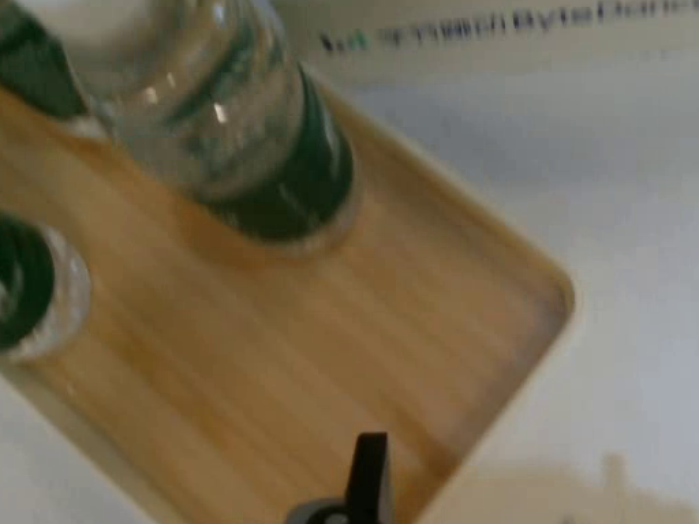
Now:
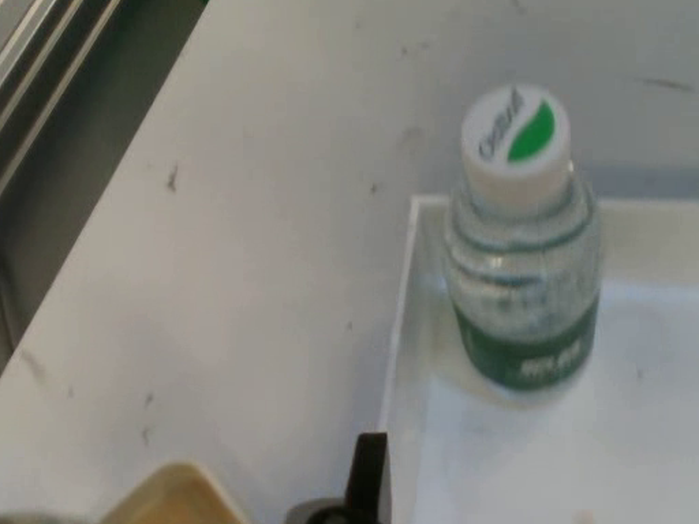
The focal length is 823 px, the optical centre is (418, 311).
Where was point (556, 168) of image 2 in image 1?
out of view
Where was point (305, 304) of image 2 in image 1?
out of view
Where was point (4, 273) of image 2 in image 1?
out of view
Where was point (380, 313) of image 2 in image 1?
out of view
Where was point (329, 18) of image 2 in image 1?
out of view
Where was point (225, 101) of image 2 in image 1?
out of view
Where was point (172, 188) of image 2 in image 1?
out of view
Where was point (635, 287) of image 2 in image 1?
out of view
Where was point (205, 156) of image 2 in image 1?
out of view
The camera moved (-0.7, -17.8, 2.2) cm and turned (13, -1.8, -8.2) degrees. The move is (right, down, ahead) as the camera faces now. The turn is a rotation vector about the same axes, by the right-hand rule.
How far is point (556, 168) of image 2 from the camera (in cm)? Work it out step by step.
Match in image 1: out of view, so can't triangulate
Depth: about 24.5 cm
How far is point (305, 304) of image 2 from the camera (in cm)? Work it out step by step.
Match in image 1: out of view, so can't triangulate
Depth: about 44.6 cm
